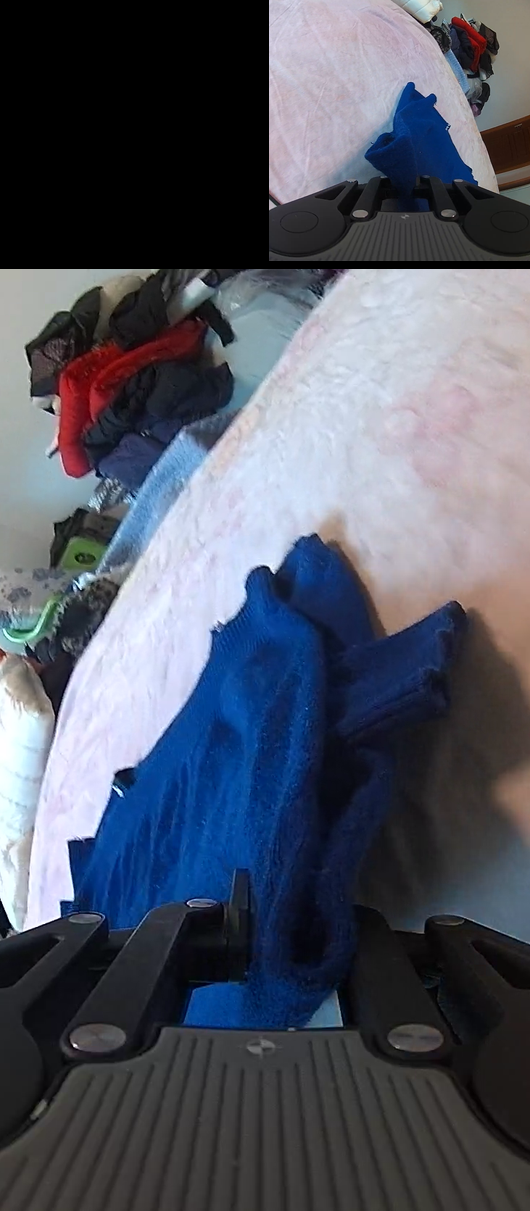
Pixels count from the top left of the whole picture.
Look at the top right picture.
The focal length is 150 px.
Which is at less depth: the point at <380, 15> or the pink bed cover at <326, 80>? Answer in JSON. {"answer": "pink bed cover at <326, 80>"}
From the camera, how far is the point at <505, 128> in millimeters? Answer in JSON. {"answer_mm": 1955}
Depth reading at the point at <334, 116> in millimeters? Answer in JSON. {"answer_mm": 164}
